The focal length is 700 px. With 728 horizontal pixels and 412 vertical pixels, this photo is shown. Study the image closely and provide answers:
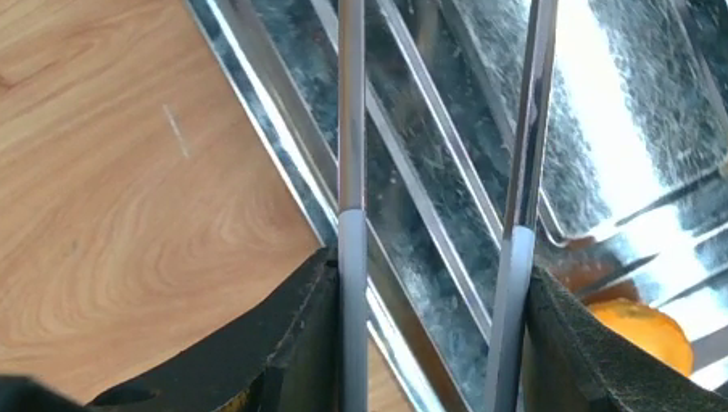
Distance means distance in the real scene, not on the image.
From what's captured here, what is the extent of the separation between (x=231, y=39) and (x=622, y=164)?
16.5 centimetres

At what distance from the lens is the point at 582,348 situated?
0.09m

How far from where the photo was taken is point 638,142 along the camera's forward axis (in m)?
0.28

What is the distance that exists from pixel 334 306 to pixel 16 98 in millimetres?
209

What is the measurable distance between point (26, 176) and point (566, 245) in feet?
0.72

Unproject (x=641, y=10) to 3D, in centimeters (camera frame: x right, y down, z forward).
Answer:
(11.2, -7.9, 26.7)

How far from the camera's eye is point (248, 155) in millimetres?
282

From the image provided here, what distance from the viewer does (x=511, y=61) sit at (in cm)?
27.2

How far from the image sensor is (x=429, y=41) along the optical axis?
0.27 metres

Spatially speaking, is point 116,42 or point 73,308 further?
point 73,308

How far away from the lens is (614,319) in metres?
0.27

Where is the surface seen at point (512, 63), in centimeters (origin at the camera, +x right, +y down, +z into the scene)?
(6.0, -5.7, 27.2)

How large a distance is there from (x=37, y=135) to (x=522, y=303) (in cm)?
22.4

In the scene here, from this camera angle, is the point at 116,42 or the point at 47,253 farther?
the point at 47,253

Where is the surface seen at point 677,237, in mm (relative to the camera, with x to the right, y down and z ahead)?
(137, 14, 290)

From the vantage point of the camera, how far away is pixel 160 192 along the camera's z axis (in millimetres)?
285

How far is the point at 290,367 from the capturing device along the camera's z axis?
88 mm

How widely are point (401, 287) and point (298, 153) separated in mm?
71

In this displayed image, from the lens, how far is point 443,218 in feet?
0.94

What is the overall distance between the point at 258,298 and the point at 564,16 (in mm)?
170

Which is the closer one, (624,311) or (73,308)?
(624,311)
